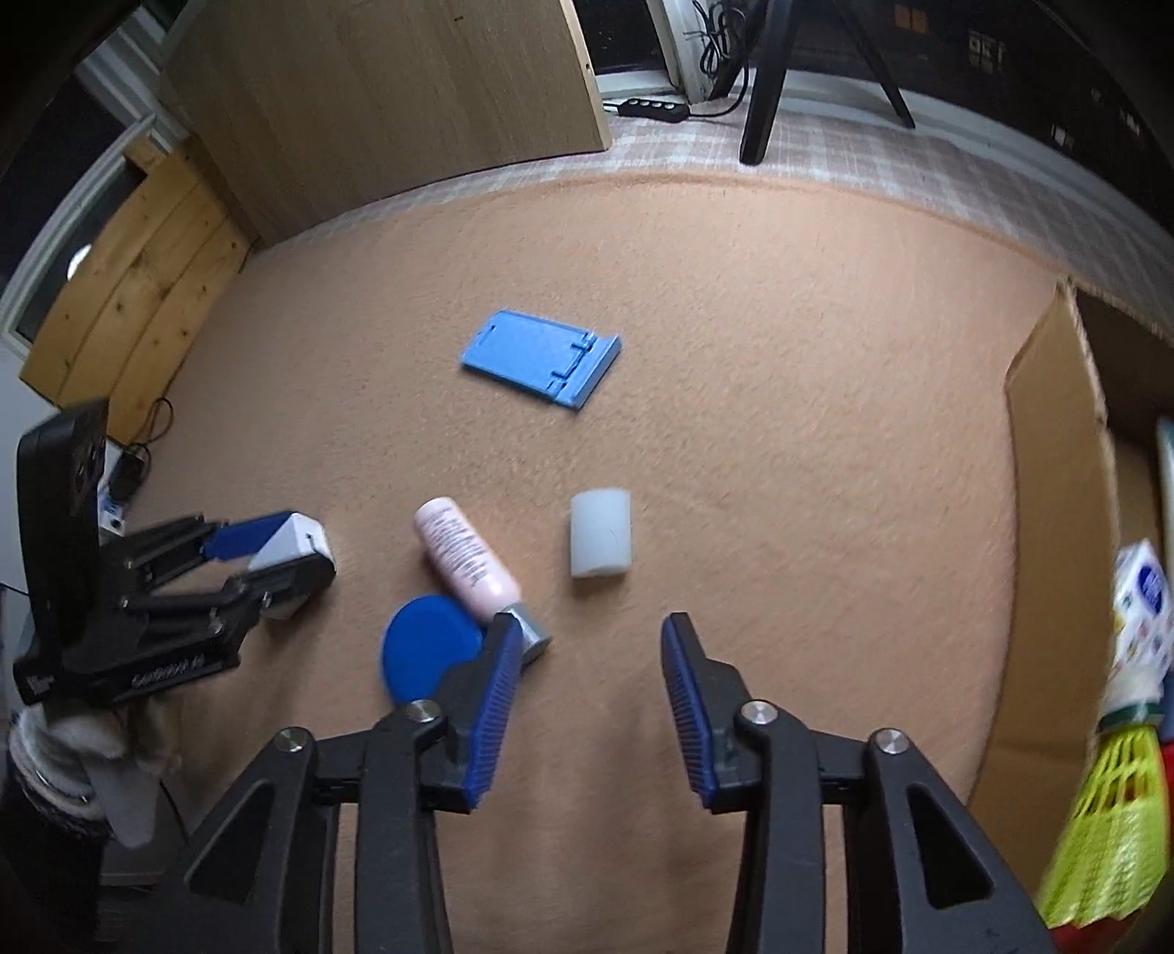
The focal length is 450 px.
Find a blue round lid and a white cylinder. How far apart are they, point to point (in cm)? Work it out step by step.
Blue round lid: pixel (428, 646), depth ≈ 15.2 cm
White cylinder: pixel (599, 532), depth ≈ 15.2 cm
Offset across the image ≈ 7.5 cm
Depth offset = 15.2 − 15.2 = 0.0 cm
Total distance = √(offset across the image² + depth offset²) = √(7.5² + 0.0²) = 7.5 cm
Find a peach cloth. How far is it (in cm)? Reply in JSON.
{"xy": [734, 329], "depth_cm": 17.7}
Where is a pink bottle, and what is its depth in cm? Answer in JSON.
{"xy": [465, 558], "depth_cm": 15.9}
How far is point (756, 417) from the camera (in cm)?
16.1
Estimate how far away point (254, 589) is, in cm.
14.8
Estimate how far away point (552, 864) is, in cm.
12.4
